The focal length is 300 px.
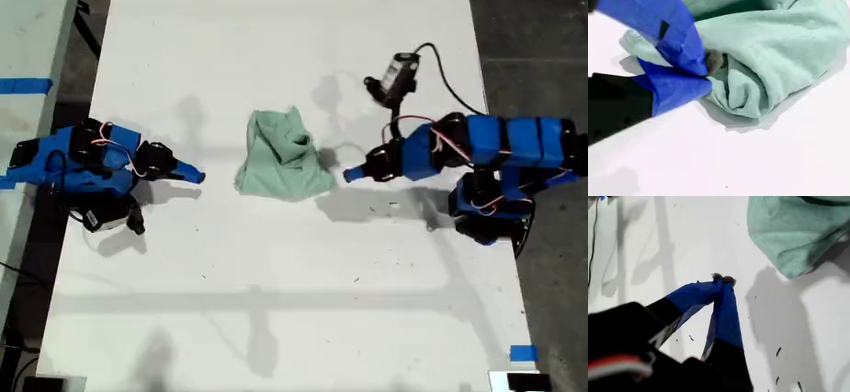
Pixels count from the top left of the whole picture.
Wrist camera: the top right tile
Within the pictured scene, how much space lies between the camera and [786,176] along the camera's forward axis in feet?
0.410

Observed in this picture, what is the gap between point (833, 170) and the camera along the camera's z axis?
125mm

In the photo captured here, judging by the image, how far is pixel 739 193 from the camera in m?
0.122

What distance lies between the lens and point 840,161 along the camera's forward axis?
127mm

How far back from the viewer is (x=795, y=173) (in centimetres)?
12.6

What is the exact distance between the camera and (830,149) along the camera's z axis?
133 millimetres

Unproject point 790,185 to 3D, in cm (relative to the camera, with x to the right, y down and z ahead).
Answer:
(3.0, 3.6, 12.2)

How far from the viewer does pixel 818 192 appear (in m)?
0.118

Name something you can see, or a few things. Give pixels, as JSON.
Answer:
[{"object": "tshirt", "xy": [780, 46]}]

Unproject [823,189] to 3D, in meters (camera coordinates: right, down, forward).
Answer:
(0.043, 0.037, 0.118)

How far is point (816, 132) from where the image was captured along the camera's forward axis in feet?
0.467
